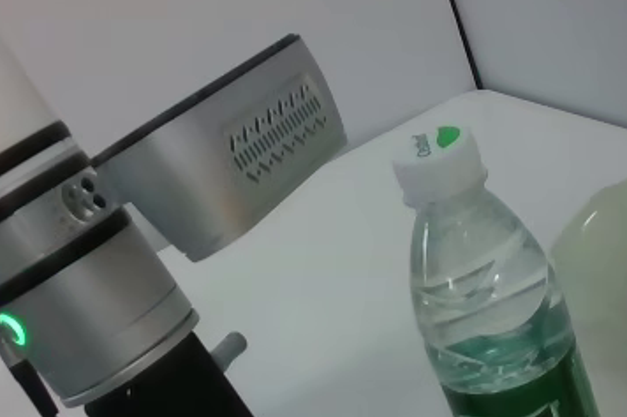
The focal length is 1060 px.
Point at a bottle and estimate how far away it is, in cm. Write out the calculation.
Position in the image: (492, 315)
Edge pixels: (431, 357), (565, 310)
Size in pixels = sqrt((565 - 431)^2 + (357 - 310)^2) = 142 px
True size ≈ 5.7 cm
Distance = focal length * true size / size in pixels = 1060 * 5.7 / 142 = 42.5 cm
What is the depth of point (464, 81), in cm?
97.1
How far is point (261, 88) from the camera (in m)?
0.362
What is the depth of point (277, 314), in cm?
72.4
